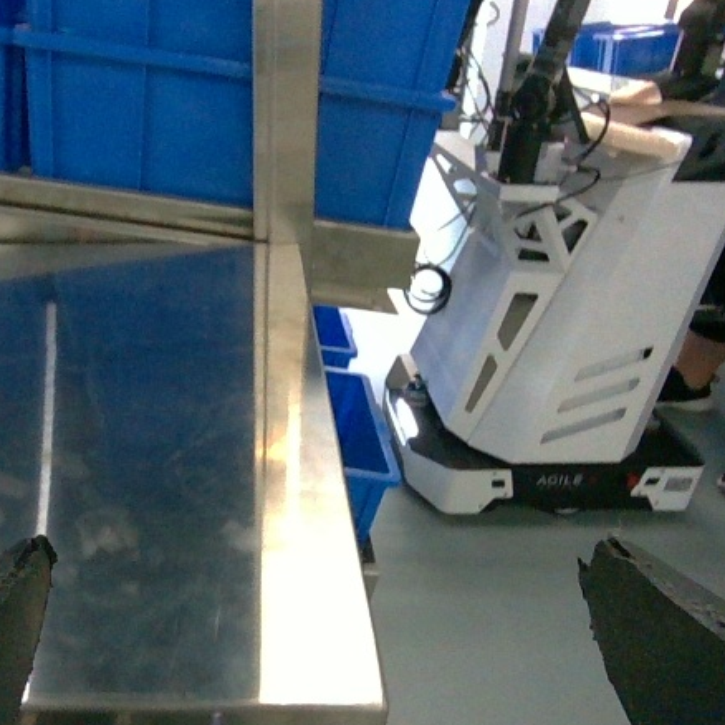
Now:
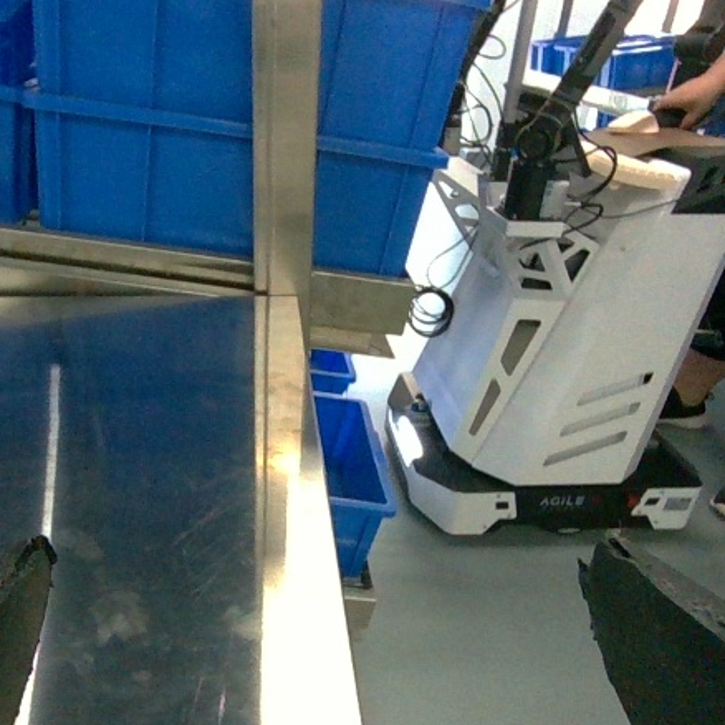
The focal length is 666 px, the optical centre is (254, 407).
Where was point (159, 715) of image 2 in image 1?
[150, 624]
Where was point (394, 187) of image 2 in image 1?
[399, 133]
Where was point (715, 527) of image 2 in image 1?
[720, 507]
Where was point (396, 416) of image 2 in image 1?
[393, 397]
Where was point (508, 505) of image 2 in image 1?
[505, 484]
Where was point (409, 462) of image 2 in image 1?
[405, 441]
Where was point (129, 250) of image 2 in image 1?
[124, 198]
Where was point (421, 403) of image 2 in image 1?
[418, 381]
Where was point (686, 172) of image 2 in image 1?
[686, 139]
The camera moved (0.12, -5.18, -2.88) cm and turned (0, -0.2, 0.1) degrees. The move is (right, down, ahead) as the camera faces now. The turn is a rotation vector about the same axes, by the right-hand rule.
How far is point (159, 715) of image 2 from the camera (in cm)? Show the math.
Match in image 1: (150, 624)
Lens distortion: small
Without the rotation = (150, 624) rotated by (0, 0.2, -0.1) degrees = (153, 624)
Parallax in y = 624 - 715 = -91 px
Pixels from centre = 624 - 407 = 217 px
Depth = (focal length * move down - pixels from centre * move ahead) / parallax = (666 * (-5.18) - 217 * (-2.88)) / (-91) = (-3449.88 - (-624.96)) / (-91) = -2824.92 / (-91) = 31.0 cm
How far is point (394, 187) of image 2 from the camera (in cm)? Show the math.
Match in image 1: (399, 133)
Lens distortion: small
Without the rotation = (399, 133) rotated by (0, 0.2, -0.1) degrees = (401, 133)
Parallax in y = 133 - 187 = -54 px
Pixels from centre = 133 - 407 = -274 px
Depth = (focal length * move down - pixels from centre * move ahead) / parallax = (666 * (-5.18) - (-274) * (-2.88)) / (-54) = (-3449.88 - 789.12) / (-54) = -4239 / (-54) = 78.5 cm
